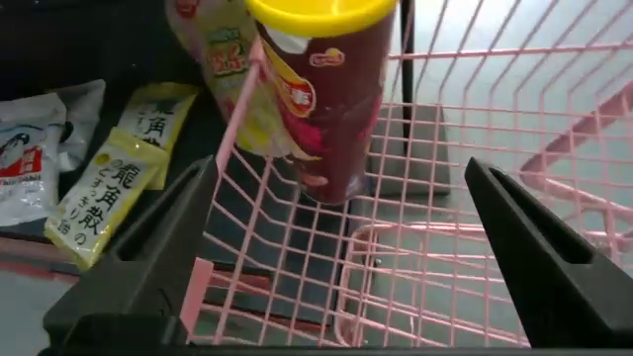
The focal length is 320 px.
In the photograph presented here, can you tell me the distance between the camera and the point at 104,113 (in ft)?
1.947

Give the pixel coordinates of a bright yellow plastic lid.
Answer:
(318, 12)

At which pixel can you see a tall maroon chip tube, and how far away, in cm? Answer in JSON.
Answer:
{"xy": [326, 118], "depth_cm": 17.5}

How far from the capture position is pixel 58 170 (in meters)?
0.530

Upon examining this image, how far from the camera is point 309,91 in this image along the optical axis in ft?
0.513

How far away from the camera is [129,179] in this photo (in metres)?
0.481

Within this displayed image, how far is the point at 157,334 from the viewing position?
0.060 meters

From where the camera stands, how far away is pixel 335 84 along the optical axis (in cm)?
15.1

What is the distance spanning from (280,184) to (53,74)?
515mm

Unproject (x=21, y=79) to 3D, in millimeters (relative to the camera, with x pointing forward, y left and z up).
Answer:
(649, 583, 202)

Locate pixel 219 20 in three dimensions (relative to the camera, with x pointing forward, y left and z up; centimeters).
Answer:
(35.1, 10.3, 17.3)

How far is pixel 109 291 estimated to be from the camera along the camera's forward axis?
0.222 feet

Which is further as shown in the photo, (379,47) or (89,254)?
(89,254)

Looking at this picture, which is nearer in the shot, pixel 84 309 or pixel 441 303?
pixel 84 309

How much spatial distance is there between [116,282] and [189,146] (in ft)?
1.545

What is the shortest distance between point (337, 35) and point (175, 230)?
91mm

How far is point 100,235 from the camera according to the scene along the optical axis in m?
0.453

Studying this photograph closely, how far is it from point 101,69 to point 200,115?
0.697 ft
